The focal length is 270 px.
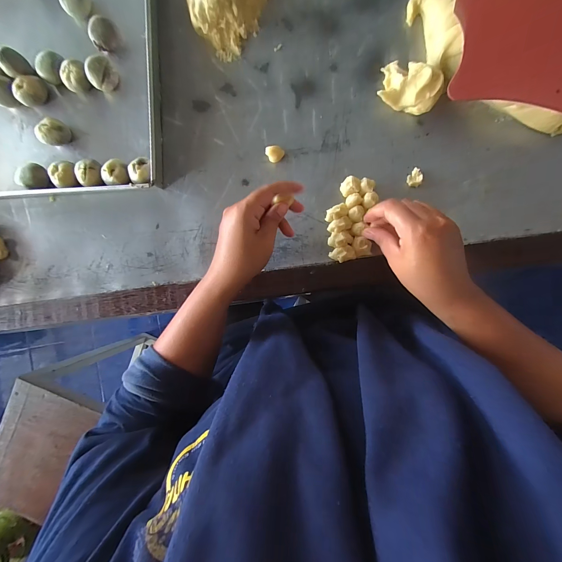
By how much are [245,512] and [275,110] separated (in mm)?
432

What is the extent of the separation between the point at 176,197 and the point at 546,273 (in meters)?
1.356

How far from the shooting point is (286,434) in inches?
7.33

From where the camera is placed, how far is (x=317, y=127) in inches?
14.77

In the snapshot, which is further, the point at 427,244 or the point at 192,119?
the point at 192,119

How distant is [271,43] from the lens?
1.252 feet

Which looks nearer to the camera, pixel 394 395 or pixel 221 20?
pixel 394 395

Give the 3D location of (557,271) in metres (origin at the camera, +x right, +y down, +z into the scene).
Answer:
(1.053, -0.037, 1.042)

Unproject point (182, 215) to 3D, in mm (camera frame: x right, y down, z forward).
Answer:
(-142, -94, 394)

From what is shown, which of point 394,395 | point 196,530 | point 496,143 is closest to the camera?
point 196,530

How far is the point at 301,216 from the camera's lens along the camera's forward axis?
1.225ft

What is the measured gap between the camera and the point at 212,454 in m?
0.176

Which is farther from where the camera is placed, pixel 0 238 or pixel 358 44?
pixel 0 238

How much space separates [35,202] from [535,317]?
1530mm

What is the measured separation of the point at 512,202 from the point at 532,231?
0.045 meters

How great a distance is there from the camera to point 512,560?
4.95 inches

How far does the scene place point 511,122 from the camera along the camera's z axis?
1.146ft

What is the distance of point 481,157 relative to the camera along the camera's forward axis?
35.7cm

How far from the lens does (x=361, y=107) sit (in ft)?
1.220

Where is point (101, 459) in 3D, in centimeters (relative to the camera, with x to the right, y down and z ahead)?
(-16.8, 16.8, 25.6)

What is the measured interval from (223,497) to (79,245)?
402 millimetres

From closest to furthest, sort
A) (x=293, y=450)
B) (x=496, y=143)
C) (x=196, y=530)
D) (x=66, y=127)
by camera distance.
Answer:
(x=196, y=530) → (x=293, y=450) → (x=496, y=143) → (x=66, y=127)

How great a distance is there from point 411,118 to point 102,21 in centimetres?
44.4
